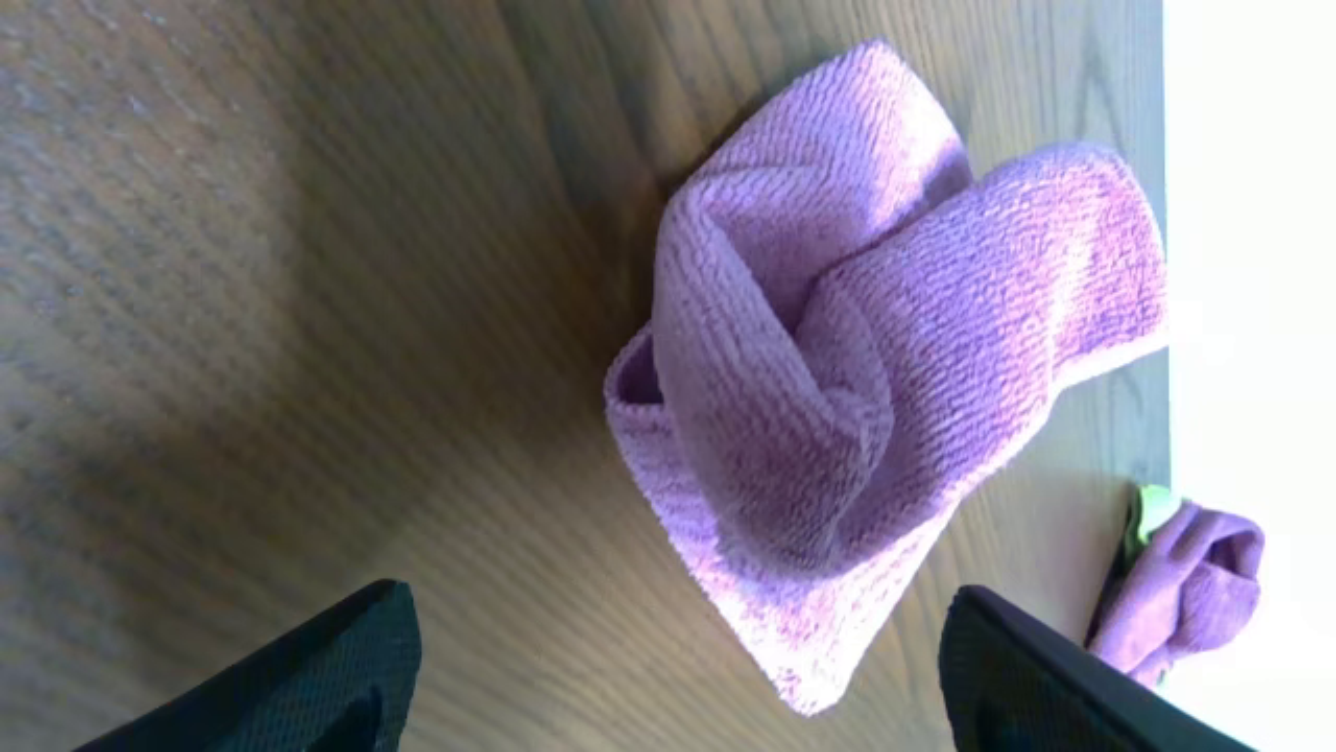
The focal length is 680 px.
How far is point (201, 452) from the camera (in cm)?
9.6
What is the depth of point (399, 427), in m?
0.115
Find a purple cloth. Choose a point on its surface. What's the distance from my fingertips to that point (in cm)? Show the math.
Where the fingertips would meet: at (666, 617), depth ~ 9.5 cm
Purple cloth: at (1180, 608), depth ~ 48.6 cm
Ahead = object depth - fingertip depth = 48.6 - 9.5 = 39.1 cm
Right of the fingertips ~ 36.8 cm
Down from the fingertips ~ 13.4 cm
Distance = sqrt(ahead**2 + right**2 + down**2) = sqrt(39.1**2 + 36.8**2 + 13.4**2) = 55.3 cm
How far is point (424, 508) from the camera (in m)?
0.121
